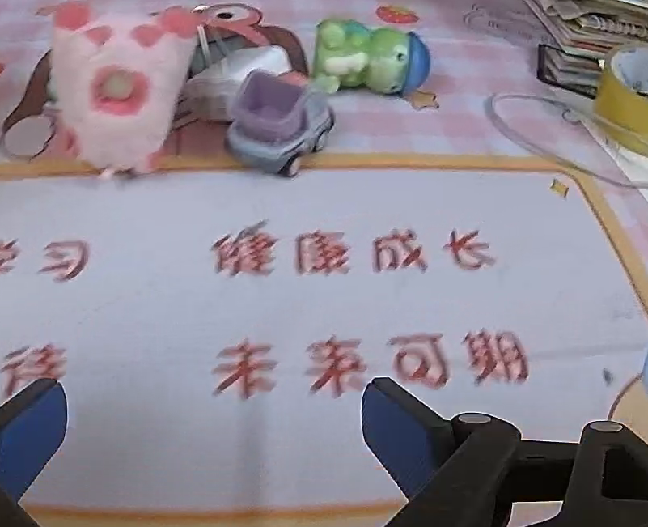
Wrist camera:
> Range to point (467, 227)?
12.2 inches.
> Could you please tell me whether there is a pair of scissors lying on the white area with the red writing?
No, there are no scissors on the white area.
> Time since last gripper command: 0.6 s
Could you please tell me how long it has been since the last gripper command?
0.6 s
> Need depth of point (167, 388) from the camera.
8.9 inches.
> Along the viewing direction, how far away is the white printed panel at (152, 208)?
11.6 inches.
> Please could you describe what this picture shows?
A gripper's open jaws hover over a white mat with red Chinese characters, with a pink plush toy, a small toy car, a green toy and a roll of yellow tape beyond it on a pink checked surface.
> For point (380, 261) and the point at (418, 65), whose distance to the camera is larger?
The point at (418, 65).
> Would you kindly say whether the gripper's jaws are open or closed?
They are open.
